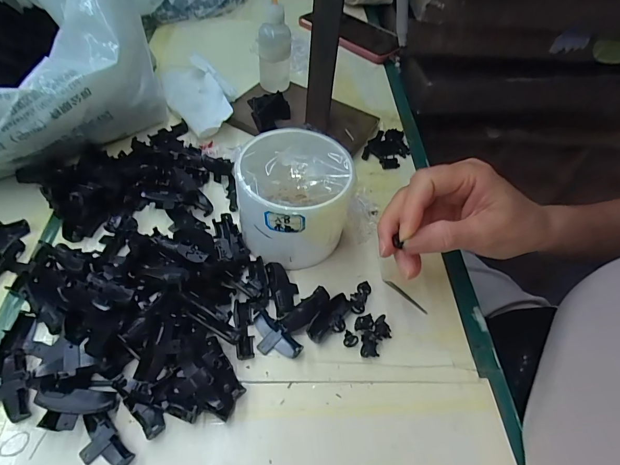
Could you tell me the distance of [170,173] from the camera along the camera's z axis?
316 millimetres

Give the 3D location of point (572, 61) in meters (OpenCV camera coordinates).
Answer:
(0.452, -0.296, 0.647)

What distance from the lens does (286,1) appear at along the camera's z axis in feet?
2.247

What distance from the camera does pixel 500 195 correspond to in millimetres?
245

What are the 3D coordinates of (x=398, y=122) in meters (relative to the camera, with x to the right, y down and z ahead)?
(0.103, -0.128, 0.427)

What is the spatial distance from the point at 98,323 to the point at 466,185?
25.5 cm

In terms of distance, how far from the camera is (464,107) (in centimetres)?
62.2

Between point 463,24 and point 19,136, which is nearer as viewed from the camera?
point 19,136

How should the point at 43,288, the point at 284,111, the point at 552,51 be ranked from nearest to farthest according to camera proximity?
the point at 43,288 → the point at 284,111 → the point at 552,51

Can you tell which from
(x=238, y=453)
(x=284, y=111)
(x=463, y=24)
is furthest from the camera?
(x=463, y=24)

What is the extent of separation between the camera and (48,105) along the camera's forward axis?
268mm

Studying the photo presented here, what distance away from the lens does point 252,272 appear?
286mm

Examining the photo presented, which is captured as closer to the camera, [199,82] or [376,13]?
[199,82]

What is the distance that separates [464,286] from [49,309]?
0.305 m

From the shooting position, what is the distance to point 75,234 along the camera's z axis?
283mm

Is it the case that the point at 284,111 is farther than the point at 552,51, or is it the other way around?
the point at 552,51

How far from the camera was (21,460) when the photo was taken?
19.7 centimetres

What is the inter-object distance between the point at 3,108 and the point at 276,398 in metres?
0.285

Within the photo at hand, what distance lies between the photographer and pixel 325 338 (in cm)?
25.7

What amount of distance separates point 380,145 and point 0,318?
358 millimetres

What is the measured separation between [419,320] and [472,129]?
525 millimetres

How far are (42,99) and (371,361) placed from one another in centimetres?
30.9

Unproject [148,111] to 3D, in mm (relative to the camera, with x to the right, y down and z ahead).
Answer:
(-163, -121, 359)
